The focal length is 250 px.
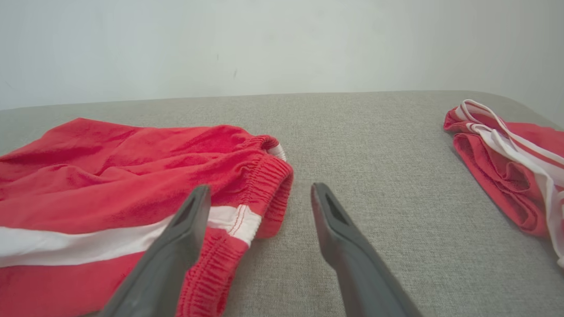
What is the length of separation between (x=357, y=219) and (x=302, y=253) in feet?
0.168

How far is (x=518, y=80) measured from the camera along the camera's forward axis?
0.570 m

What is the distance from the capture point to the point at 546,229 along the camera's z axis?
16.6 centimetres

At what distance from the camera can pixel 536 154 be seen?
0.202 metres

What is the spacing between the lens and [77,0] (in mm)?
521

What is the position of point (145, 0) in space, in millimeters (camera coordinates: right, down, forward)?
(-276, -320, 523)

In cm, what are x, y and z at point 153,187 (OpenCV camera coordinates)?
(-7.6, 1.7, 14.5)

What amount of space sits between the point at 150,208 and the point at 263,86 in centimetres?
50.0

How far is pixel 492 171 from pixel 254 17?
0.493 m

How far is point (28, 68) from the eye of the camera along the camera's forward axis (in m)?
0.583

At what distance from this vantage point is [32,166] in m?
0.216

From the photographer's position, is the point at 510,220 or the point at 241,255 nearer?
the point at 241,255

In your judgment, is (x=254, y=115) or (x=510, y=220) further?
(x=254, y=115)

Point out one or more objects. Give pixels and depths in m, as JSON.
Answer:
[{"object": "folded red garment", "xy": [521, 171], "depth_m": 0.196}]

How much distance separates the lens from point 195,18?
53.8 cm

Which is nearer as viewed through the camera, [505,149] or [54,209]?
[54,209]

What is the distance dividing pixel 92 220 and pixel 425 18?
0.631 metres

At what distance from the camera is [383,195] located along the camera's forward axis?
20.7 centimetres
